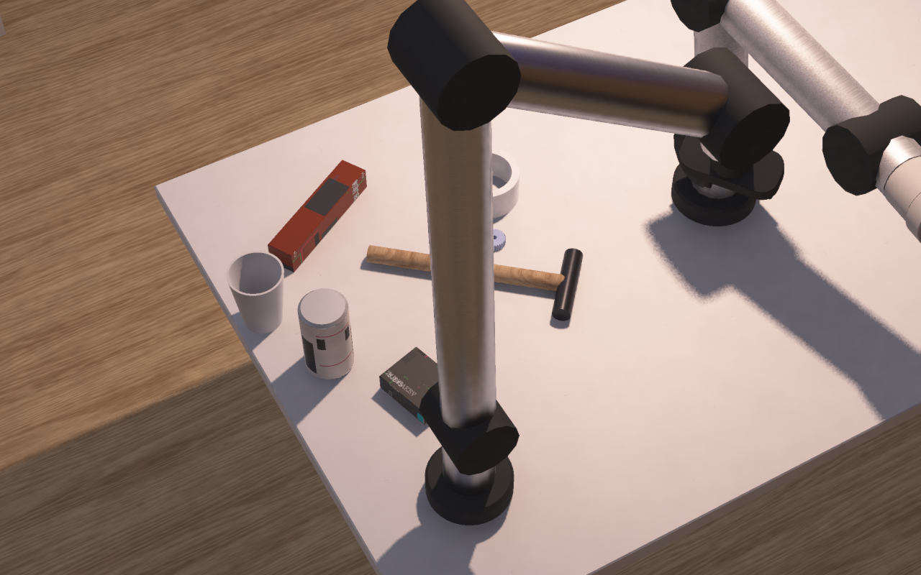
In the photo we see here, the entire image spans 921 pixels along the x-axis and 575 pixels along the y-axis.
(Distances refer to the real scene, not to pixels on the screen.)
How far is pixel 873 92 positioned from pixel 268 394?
120.7 centimetres

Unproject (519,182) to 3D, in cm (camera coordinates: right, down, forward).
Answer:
(8.5, -15.3, 227.0)

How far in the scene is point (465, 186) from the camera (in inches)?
58.46

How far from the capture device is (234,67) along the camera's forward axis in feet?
11.26

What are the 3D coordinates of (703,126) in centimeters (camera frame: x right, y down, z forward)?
(23.9, -15.8, 153.7)

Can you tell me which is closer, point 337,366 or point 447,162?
point 447,162

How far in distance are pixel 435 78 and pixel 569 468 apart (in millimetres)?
789

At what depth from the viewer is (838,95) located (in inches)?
76.31

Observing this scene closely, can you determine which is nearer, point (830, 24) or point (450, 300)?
point (450, 300)

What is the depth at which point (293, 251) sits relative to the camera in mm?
2187

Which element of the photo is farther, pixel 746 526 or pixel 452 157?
pixel 746 526

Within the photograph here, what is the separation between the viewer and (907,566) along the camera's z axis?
8.719ft

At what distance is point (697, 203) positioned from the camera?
7.347ft

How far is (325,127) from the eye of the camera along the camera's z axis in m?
2.39

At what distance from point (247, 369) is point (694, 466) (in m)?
1.16

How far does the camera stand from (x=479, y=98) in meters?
1.38

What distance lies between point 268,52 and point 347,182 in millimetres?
1274

